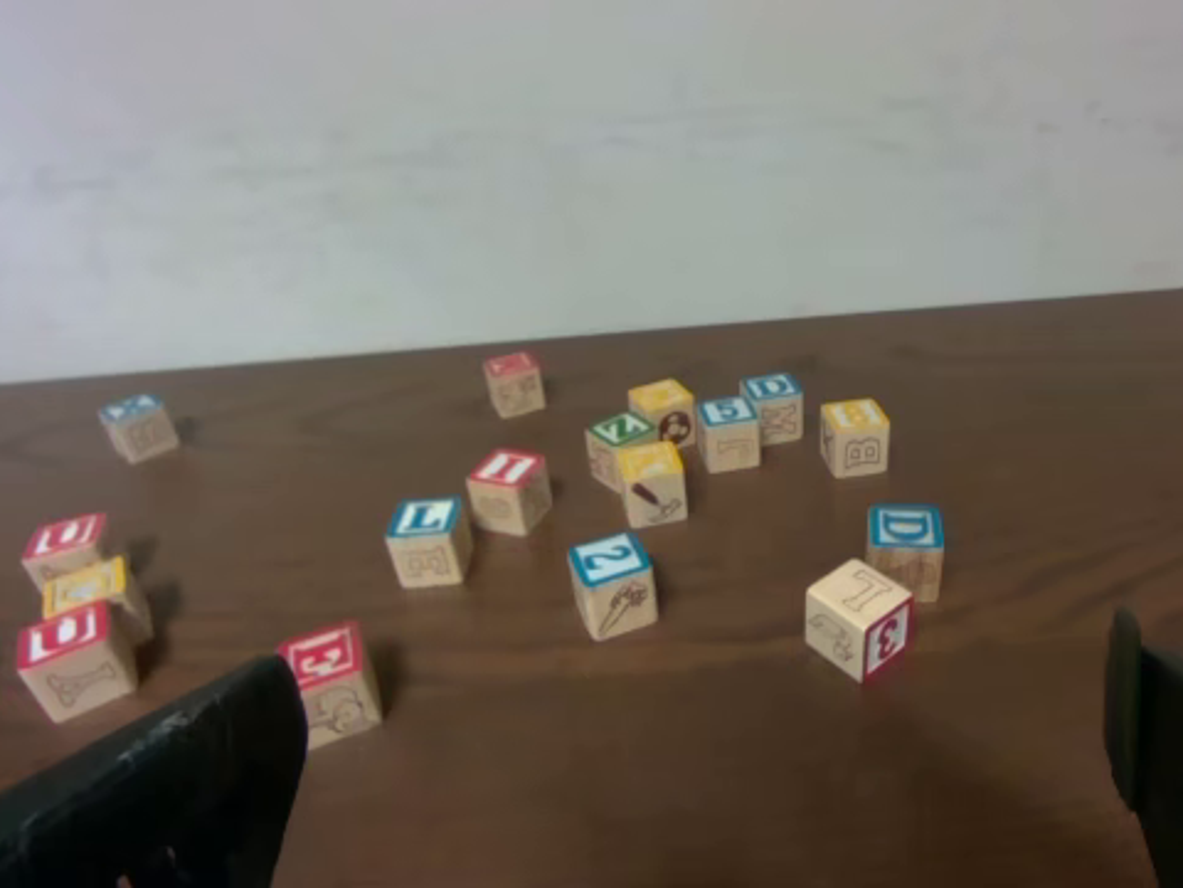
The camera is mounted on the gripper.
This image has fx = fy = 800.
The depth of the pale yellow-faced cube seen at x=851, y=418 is 0.438m.
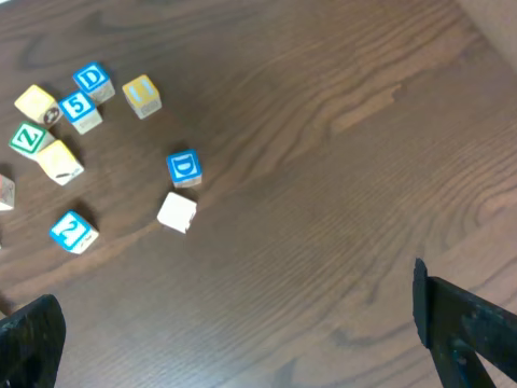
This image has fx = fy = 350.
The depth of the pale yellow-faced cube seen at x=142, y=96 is 0.391m.
